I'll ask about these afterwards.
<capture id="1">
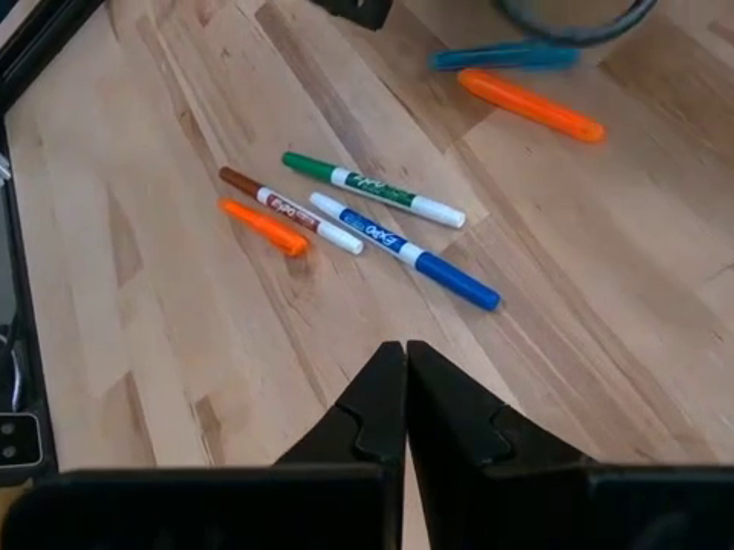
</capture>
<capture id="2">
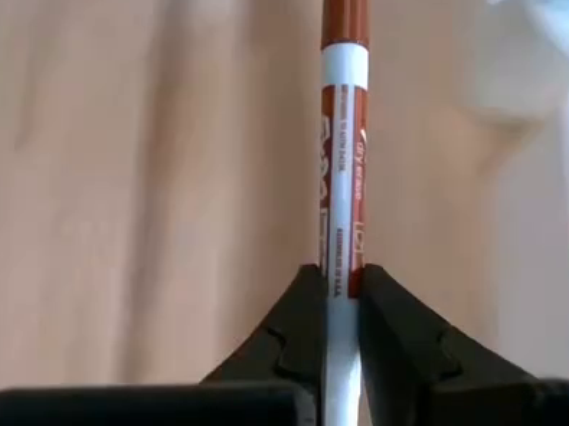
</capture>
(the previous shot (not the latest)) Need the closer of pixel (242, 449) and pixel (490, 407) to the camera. pixel (490, 407)
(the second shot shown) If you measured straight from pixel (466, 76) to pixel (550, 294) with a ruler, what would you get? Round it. 12 cm
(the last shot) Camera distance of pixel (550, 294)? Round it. 23 cm
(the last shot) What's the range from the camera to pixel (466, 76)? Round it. 25 cm
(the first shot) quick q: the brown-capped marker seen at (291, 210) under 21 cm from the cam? no
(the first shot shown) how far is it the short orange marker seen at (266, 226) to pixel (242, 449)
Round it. 14 cm
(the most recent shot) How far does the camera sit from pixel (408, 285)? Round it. 22 cm
